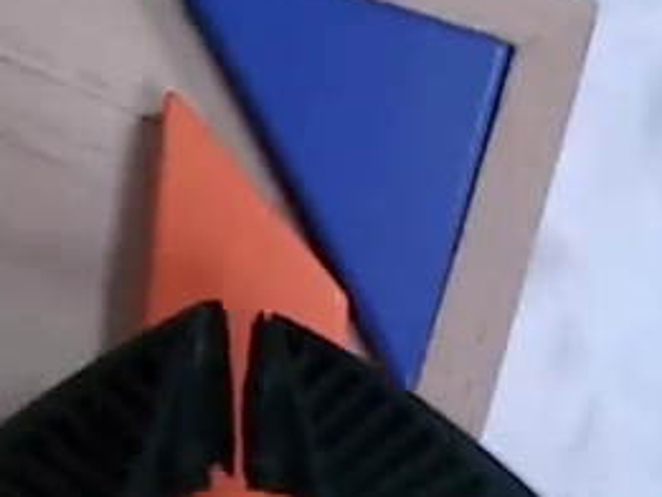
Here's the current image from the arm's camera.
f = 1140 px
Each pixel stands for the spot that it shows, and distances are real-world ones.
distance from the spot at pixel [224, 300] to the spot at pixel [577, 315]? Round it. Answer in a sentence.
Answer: Measured in 3D, the distance from the spot at pixel [224, 300] to the spot at pixel [577, 315] is 5 cm.
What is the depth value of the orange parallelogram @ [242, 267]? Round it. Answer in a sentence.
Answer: The distance between the camera and the orange parallelogram @ [242, 267] comes out to 14 cm.
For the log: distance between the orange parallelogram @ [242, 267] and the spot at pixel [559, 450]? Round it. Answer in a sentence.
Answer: A straight line from the orange parallelogram @ [242, 267] to the spot at pixel [559, 450] would be 5 cm long.
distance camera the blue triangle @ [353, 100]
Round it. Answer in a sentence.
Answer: The camera is separated from the blue triangle @ [353, 100] by 15 cm.
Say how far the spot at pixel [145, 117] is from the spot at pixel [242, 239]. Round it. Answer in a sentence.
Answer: The distance separating the spot at pixel [145, 117] and the spot at pixel [242, 239] is roughly 2 cm.
